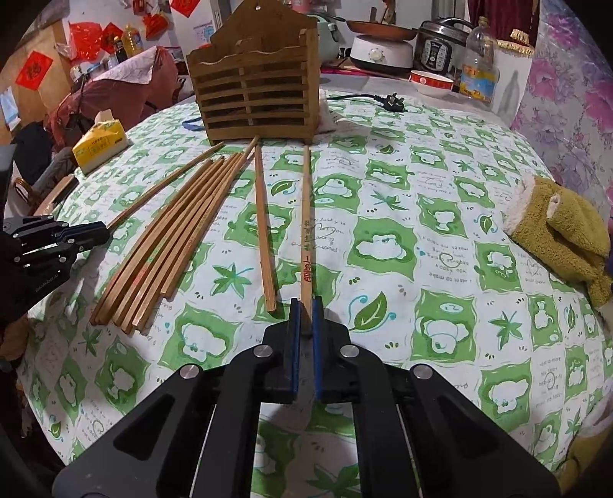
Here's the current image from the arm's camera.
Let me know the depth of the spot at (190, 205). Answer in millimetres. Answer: approximately 191 millimetres
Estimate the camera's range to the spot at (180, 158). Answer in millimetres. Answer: approximately 261 millimetres
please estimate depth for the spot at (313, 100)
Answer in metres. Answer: approximately 0.235 metres
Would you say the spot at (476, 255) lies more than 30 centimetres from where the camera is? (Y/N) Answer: N
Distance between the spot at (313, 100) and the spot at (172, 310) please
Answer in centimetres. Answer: approximately 25.2 centimetres
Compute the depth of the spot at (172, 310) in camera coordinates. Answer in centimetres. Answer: approximately 13.0 centimetres
